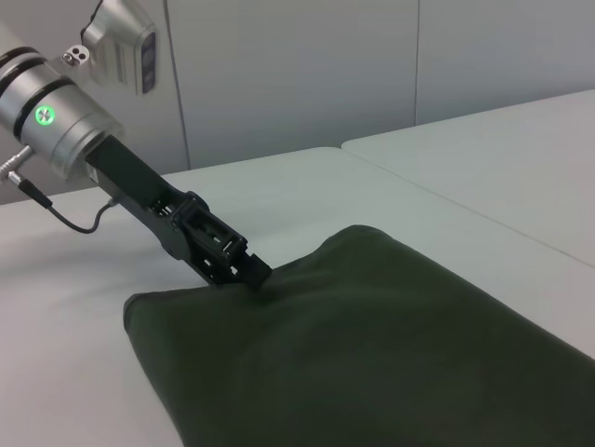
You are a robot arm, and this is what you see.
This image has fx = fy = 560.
| farther from camera (the surface at (x=381, y=424) vs the surface at (x=226, y=132)) | the surface at (x=226, y=132) |
| closer one (the surface at (x=41, y=63), the surface at (x=376, y=123)) | the surface at (x=41, y=63) |
| d(the surface at (x=41, y=63), the surface at (x=376, y=123)) | 63 cm |
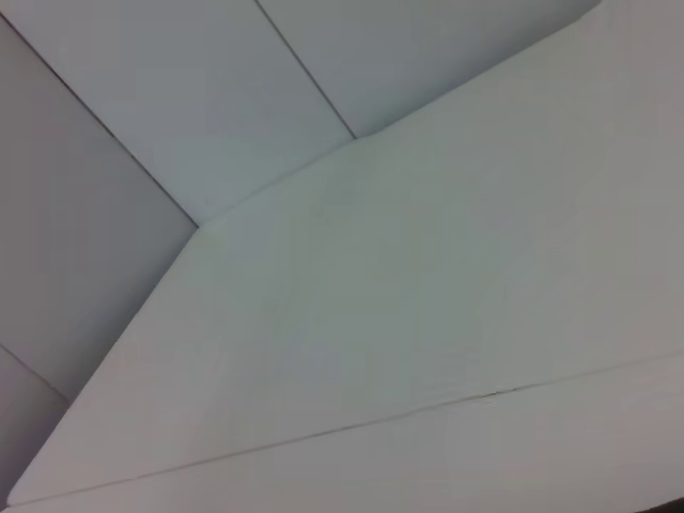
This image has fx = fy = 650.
| farther from camera (the surface at (x=50, y=183) vs the surface at (x=543, y=436)) | the surface at (x=50, y=183) |
| closer one (the surface at (x=493, y=205), the surface at (x=379, y=159)) | the surface at (x=493, y=205) |
| d(the surface at (x=50, y=183), the surface at (x=379, y=159)) | 58 cm |
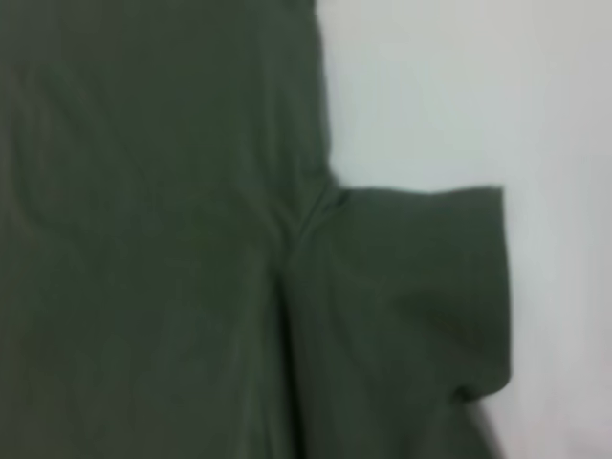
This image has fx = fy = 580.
| farther from camera (the surface at (x=534, y=246) vs the surface at (x=114, y=340)) | the surface at (x=114, y=340) |
| d(the surface at (x=152, y=359), the surface at (x=534, y=246)) | 21 cm |
